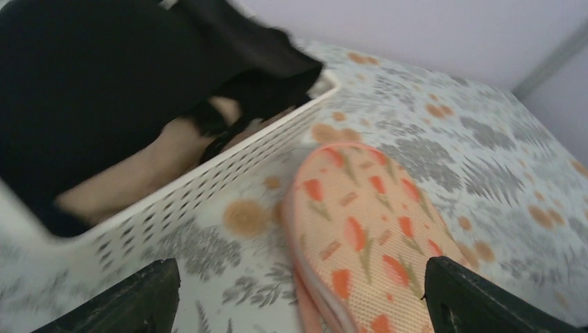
Can you tell how far the spot at (249,159) is from the camera (mm)?
Answer: 269
What's the distance between the spot at (249,159) and the spot at (369,141) (mm)?
Answer: 218
At what distance from the camera does the spot at (496,205) appear (mm)?
Answer: 438
When you look at this photo, can you tell me which of the two, the spot at (557,229) or the spot at (500,27), is positioned farther away from the camera that took it?
Answer: spot at (500,27)
Farther one, the spot at (110,154) or the spot at (369,141)?
Answer: spot at (369,141)
What is the distance between the camera and the spot at (109,124) (mm)?
Answer: 179
